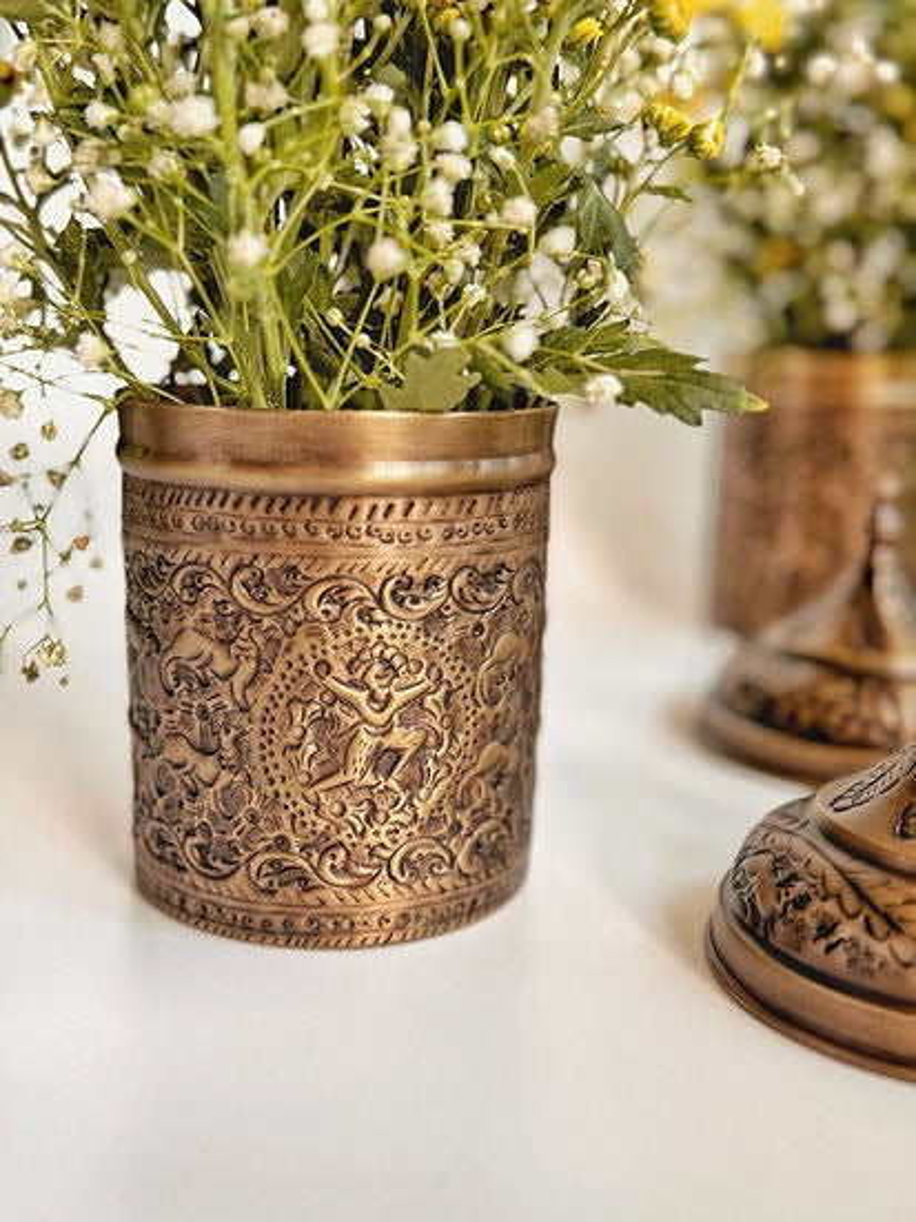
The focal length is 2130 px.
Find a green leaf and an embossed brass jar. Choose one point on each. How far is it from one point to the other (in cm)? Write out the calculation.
Green leaf: pixel (679, 384), depth: about 41.0 cm
Embossed brass jar: pixel (333, 664), depth: about 42.6 cm
Difference across the image: about 8.6 cm
Depth difference = 42.6 - 41.0 = 1.6 cm
Straight-line distance = sqrt(difference across the image^2 + depth difference^2) = sqrt(8.6^2 + 1.6^2) = 8.7 cm
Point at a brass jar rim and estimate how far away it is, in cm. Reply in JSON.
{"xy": [336, 449], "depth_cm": 41.5}
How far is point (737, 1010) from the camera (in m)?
0.431
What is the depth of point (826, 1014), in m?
0.413
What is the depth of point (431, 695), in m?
0.434
